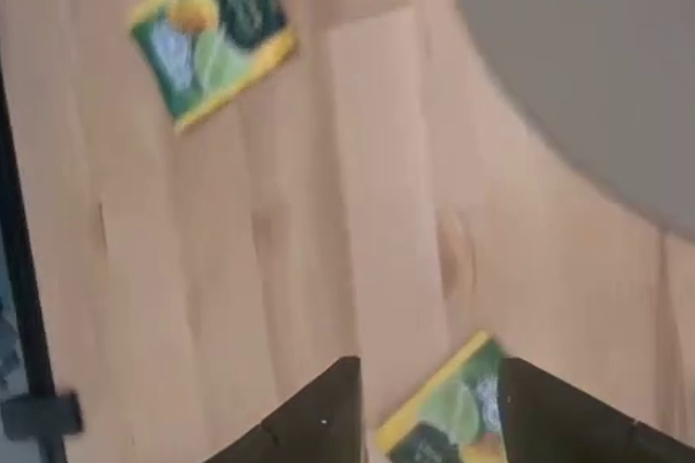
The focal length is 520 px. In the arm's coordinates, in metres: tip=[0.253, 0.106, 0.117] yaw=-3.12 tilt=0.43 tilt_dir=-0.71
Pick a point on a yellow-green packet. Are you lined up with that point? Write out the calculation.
Yellow-green packet: at (450, 436)
Spot straight below the gripper: (503, 312)
Error right in the picture ≈ -0.022 m
Error up in the picture ≈ -0.058 m
Picture right, in the arm's axes = (cos(yaw), sin(yaw)) = (cos(-3.12), sin(-3.12)) = (-1.000, -0.022)
Picture up, in the arm's axes = (-sin(yaw), cos(yaw)) = (0.022, -1.000)
Move = error right × picture right + error up × picture up = -0.022 × (-1.000, -0.022) + (-0.058) × (0.022, -1.000) = (0.021, 0.058) m
Target = tip + move = (0.253, 0.106) + (0.021, 0.058) = (0.274, 0.164) m
Distance to move = √(0.021² + 0.058²) = 0.062 m
Lined up (within 0.02 m)? 0.062 ≥ 0.02, so no
